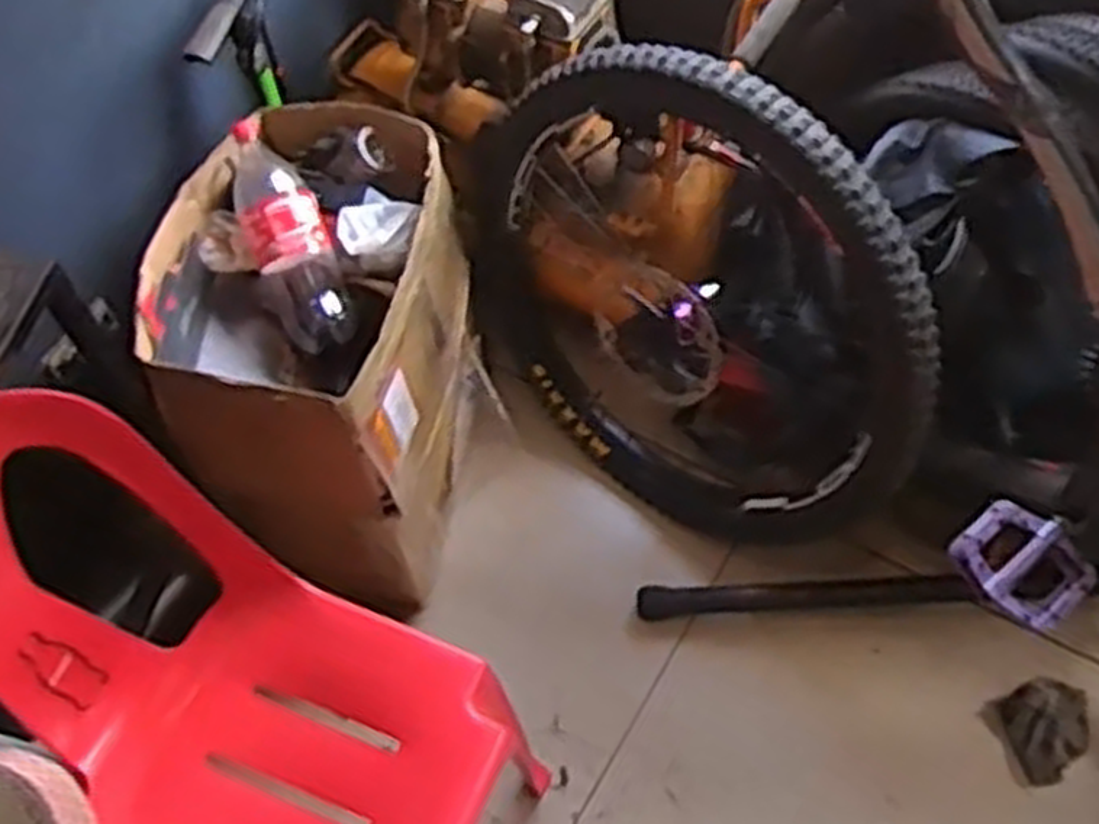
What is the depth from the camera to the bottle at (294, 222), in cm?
139.9
